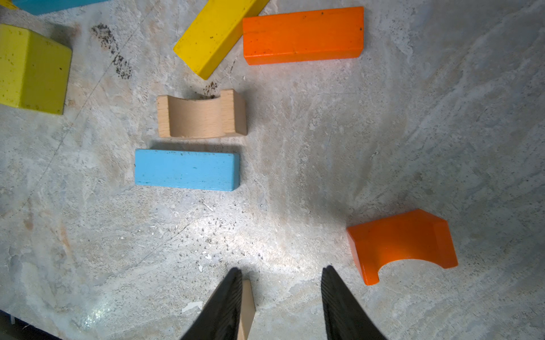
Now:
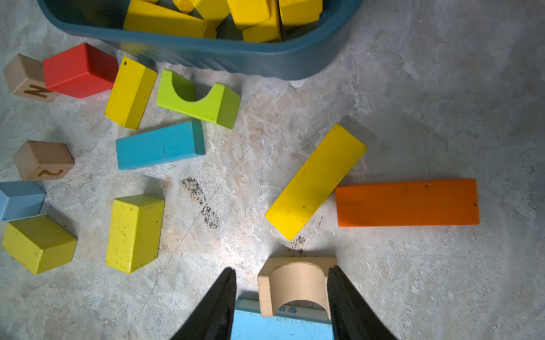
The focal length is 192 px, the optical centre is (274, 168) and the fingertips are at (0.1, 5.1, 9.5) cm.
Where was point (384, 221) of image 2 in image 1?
[285, 49]
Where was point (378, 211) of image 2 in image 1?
[280, 39]
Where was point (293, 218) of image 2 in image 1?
[200, 49]
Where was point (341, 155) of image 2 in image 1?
out of view
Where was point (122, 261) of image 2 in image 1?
[9, 94]
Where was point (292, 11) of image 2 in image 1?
out of view
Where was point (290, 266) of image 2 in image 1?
[198, 102]
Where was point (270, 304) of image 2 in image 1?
[168, 124]
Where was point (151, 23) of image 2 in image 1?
out of view
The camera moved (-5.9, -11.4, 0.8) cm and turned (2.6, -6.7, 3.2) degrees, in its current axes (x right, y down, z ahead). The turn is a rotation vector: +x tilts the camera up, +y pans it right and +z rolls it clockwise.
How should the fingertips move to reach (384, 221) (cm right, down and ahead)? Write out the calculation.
Match in image 1: (285, 49)
Lens distortion: small
Without the rotation = (285, 49) rotated by (-2.6, 6.7, -3.2) degrees = (301, 58)
Disparity in y = 58 − 221 = -163 px
Pixels from centre = 58 − 168 = -110 px
Depth = (focal length × move down − pixels from centre × move ahead) ÷ disparity = (192 × (-11.4) − (-110) × 0.8) ÷ (-163) = (-2188.8 − (-88)) ÷ (-163) = -2100.8 ÷ (-163) = 12.9 cm
Right of the camera ≈ 7.4 cm
Down from the camera ≈ 3.4 cm
Offset = (right, down, depth) − fingertips = (7.4, 3.4, 12.9) − (0.1, 5.1, 9.5) = (7.3, -1.7, 3.4) cm
Is that point where the fingertips would close? no
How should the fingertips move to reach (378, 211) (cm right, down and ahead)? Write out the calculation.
Match in image 1: (280, 39)
Lens distortion: small
Without the rotation = (280, 39) rotated by (-2.6, 6.7, -3.2) degrees = (295, 50)
Disparity in y = 50 − 211 = -161 px
Pixels from centre = 50 − 168 = -118 px
Depth = (focal length × move down − pixels from centre × move ahead) ÷ disparity = (192 × (-11.4) − (-118) × 0.8) ÷ (-161) = (-2188.8 − (-94.4)) ÷ (-161) = -2094.4 ÷ (-161) = 13.0 cm
Right of the camera ≈ 7.0 cm
Down from the camera ≈ 2.7 cm
Offset = (right, down, depth) − fingertips = (7.0, 2.7, 13.0) − (0.1, 5.1, 9.5) = (6.9, -2.4, 3.5) cm
Is that point where the fingertips would close? no
